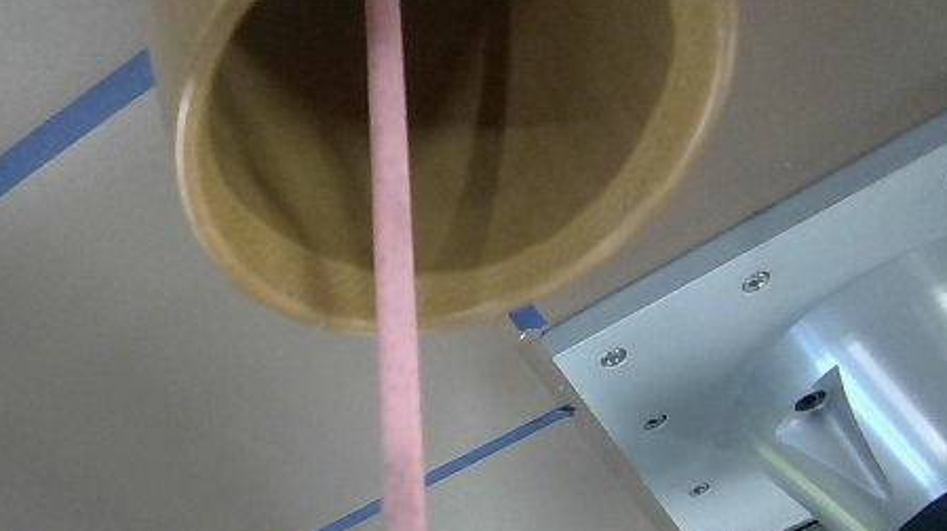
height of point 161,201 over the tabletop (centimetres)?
0.0 cm
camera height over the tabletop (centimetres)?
23.8 cm
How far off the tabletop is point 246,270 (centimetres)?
11.5 cm
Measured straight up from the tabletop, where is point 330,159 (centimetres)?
7.6 cm
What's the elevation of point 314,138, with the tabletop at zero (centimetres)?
7.2 cm
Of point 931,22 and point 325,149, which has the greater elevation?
point 325,149
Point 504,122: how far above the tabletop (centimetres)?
8.6 cm
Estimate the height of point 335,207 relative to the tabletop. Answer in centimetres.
8.8 cm
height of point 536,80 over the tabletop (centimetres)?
8.5 cm
